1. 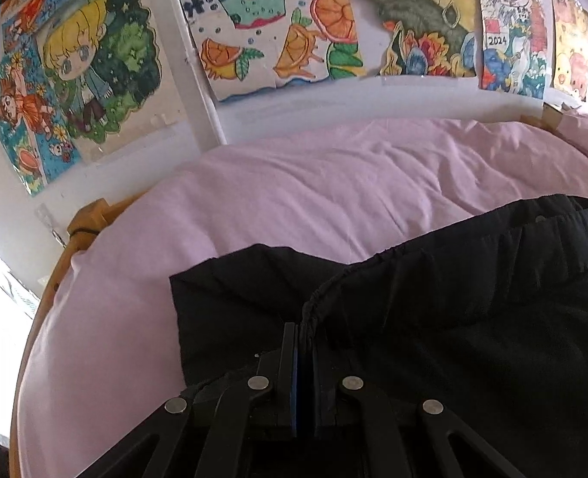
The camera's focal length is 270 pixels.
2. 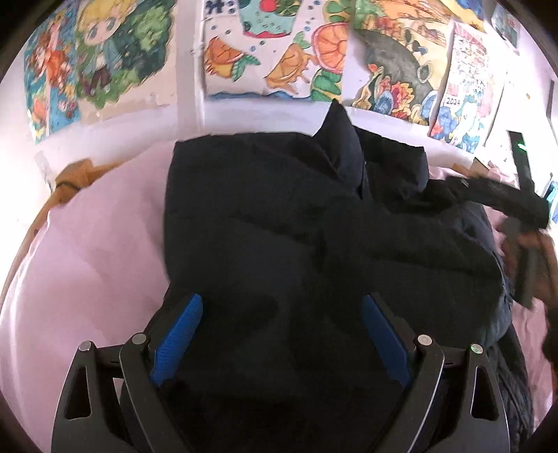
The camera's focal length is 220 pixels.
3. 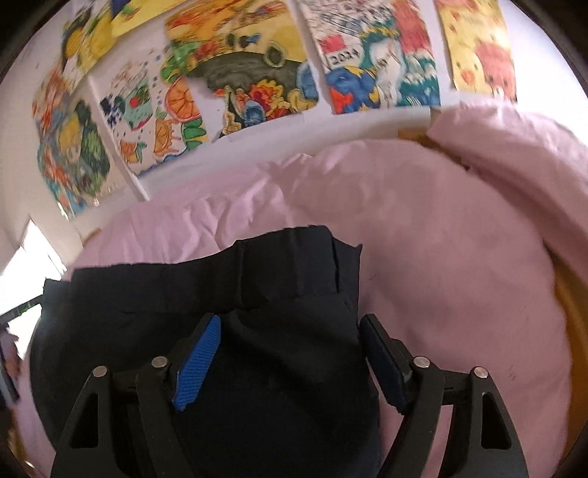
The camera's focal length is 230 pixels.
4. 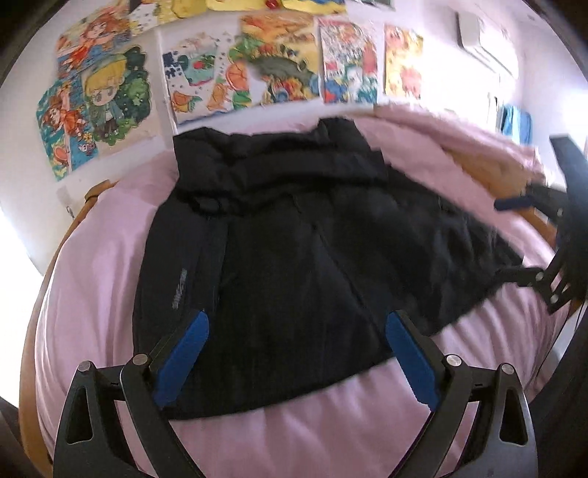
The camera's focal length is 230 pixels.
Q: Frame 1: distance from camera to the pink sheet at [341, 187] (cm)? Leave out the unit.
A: 29.2
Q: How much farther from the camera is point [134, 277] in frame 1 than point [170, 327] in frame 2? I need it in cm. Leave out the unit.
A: 15.1
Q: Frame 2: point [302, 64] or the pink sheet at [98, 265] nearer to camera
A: pink sheet at [98, 265]
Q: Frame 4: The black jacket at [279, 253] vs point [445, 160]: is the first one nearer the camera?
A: yes
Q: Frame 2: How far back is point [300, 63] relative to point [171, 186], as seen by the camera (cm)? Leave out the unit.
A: 12.0
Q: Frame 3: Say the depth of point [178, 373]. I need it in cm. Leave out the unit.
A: 6.6
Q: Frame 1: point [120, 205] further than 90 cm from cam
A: no
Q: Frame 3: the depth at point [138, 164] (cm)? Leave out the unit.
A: 47.1
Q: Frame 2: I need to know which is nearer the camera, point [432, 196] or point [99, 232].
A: point [99, 232]
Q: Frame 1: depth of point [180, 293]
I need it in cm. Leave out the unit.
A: 18.4
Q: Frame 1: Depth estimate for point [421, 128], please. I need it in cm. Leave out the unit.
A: 38.1
